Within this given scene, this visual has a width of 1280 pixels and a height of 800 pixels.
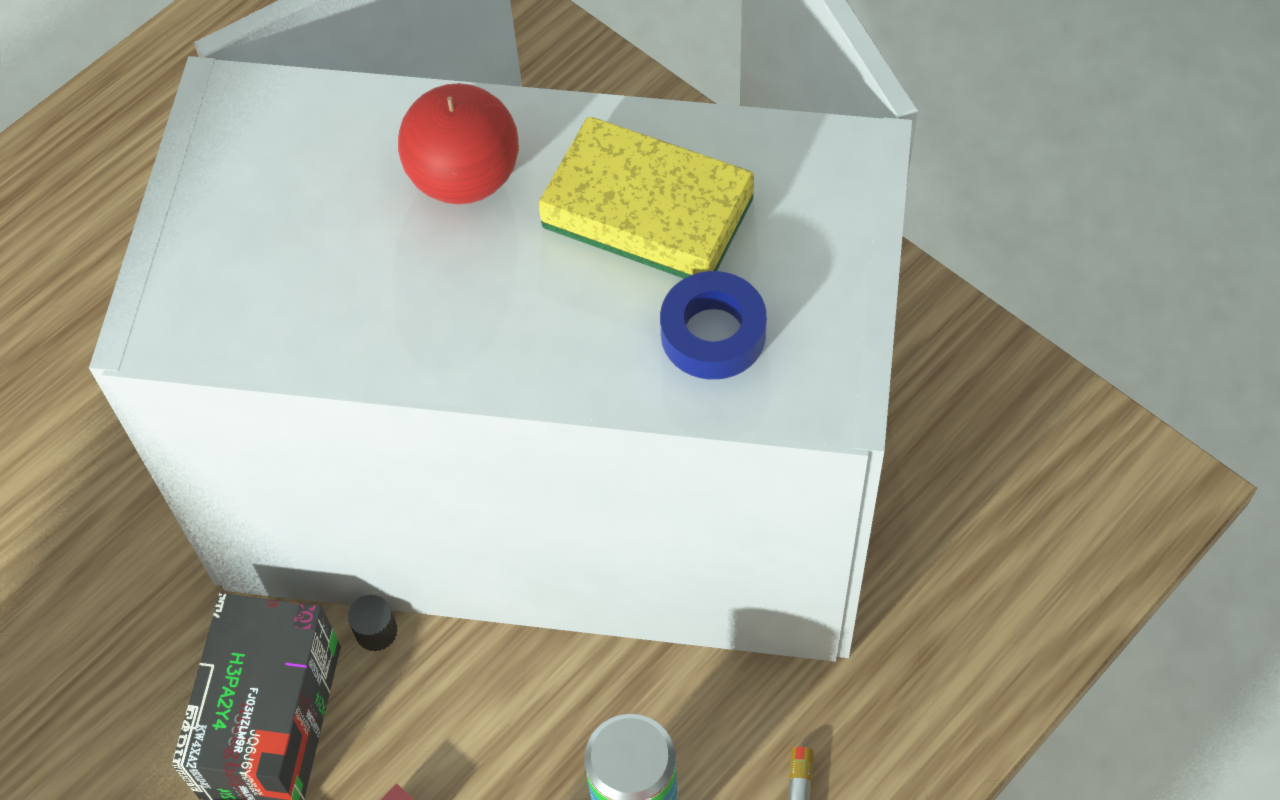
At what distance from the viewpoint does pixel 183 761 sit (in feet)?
3.83

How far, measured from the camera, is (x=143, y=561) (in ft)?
4.32

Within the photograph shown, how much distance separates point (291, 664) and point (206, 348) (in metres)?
0.25

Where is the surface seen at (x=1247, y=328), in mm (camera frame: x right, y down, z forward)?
(674, -79, 2095)

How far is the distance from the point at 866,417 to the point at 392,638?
42.0 centimetres

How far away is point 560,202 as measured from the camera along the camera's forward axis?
1.06 m

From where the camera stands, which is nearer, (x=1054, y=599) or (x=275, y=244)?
(x=275, y=244)

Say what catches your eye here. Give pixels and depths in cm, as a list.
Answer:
- box (258, 700): 118.6 cm
- cap (372, 622): 125.6 cm

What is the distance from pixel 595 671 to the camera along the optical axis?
1265 mm

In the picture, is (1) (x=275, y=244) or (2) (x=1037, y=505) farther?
(2) (x=1037, y=505)

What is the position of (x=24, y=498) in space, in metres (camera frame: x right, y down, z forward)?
(-0.437, 0.070, 1.342)

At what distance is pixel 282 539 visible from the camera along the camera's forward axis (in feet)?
3.97

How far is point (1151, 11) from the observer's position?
231.7 centimetres

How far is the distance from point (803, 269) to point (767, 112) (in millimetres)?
111

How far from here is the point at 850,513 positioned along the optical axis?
106.3 centimetres

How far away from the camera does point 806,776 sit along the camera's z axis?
47.68 inches

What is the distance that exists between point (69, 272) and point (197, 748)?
0.44 m

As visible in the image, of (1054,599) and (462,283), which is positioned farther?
(1054,599)
